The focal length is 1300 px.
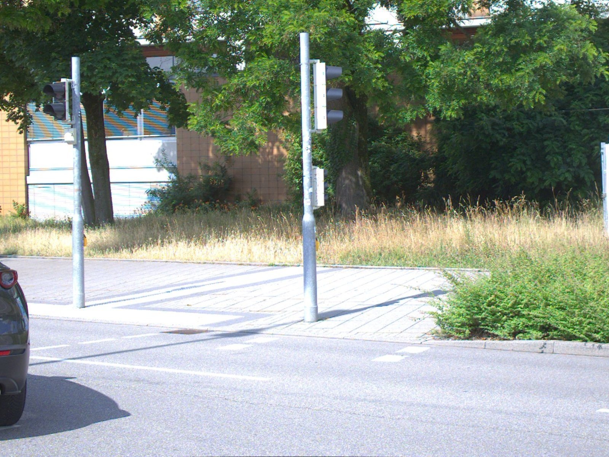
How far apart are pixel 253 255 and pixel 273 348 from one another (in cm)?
1095

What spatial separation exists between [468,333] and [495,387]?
318 centimetres

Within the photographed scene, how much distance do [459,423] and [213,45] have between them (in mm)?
16634

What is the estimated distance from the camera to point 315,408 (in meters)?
9.80

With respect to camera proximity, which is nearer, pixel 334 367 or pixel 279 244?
pixel 334 367

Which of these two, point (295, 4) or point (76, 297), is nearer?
point (76, 297)

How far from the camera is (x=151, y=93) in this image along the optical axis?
2511cm

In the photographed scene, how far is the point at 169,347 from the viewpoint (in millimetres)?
13907

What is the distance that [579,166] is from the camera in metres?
30.0

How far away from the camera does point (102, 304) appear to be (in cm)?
1852

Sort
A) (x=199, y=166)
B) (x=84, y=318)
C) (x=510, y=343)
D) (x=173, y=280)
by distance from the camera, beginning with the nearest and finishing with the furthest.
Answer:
(x=510, y=343) → (x=84, y=318) → (x=173, y=280) → (x=199, y=166)

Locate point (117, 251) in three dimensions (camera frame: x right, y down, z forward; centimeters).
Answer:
(-389, 47, 2705)

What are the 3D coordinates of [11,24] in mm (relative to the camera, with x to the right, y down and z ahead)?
(-5906, -4080, 26222)

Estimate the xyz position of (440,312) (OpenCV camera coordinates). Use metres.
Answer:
(1.70, 1.04, 16.41)

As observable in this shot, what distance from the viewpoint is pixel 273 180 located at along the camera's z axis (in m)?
40.8

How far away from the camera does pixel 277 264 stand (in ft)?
76.9

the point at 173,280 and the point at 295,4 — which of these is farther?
the point at 295,4

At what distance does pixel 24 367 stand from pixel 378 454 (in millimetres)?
2222

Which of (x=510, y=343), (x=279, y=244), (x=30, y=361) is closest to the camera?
(x=30, y=361)

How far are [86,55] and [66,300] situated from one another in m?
7.37

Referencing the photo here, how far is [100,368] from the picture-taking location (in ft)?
40.0

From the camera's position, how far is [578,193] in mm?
32302

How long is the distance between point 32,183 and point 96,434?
36665 mm
